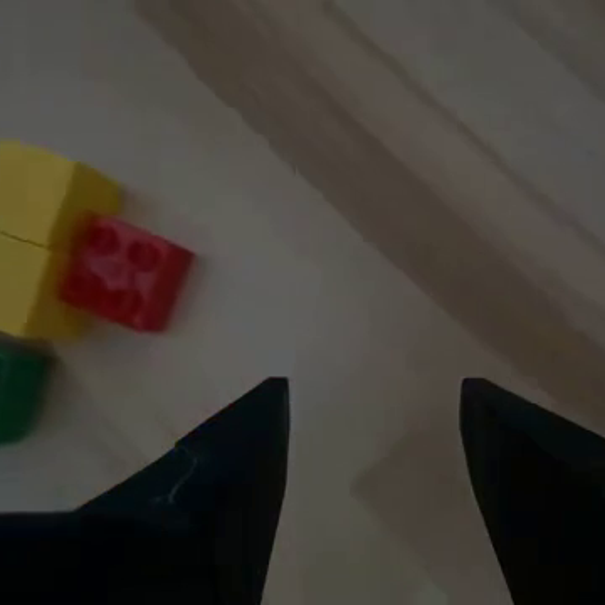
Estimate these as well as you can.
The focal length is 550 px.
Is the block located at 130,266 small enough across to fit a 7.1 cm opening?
yes
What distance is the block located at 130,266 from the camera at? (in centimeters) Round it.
Its depth is about 18 cm.
